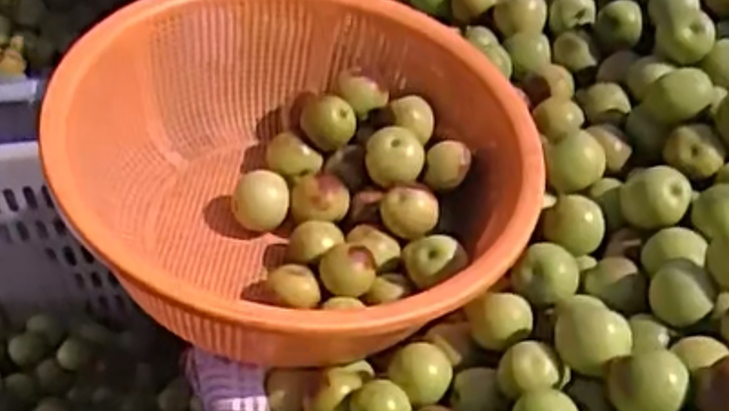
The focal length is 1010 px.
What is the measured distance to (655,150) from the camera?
59.3cm

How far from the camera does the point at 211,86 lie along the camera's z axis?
706 millimetres

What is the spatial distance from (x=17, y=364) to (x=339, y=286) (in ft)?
1.598

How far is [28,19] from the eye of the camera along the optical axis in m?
1.075

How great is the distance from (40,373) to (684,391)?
2.125 feet

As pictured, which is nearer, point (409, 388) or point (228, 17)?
point (409, 388)

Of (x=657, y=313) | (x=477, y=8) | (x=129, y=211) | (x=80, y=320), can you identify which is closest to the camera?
(x=657, y=313)

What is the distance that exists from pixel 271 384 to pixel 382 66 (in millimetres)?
233

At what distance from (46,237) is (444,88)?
42.4 cm

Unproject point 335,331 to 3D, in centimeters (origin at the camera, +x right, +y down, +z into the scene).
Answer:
(-1.4, 5.9, 47.1)

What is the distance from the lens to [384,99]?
64.3 cm

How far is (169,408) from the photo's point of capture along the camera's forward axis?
0.912 meters

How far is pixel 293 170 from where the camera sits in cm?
63.2

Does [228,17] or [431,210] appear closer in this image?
[431,210]

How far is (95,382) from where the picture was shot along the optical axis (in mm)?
930

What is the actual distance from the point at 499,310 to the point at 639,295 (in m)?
0.073

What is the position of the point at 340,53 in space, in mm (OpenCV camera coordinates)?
(-16, -102, 689)

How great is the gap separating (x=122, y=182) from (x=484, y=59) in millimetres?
242

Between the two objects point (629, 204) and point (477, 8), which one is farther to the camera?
point (477, 8)

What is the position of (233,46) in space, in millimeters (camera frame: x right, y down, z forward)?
(-93, -112, 721)

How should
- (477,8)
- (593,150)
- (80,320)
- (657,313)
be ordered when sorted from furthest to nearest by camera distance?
(80,320), (477,8), (593,150), (657,313)

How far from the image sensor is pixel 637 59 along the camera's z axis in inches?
25.10

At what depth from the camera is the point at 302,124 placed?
63.8 cm
